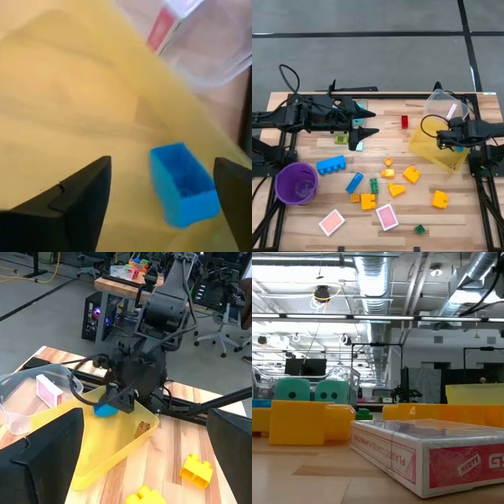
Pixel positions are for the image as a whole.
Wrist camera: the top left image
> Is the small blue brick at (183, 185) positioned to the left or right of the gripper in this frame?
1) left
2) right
2) right
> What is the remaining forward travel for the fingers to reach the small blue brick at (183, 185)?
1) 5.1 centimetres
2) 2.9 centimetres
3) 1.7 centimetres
1) 5.1 centimetres
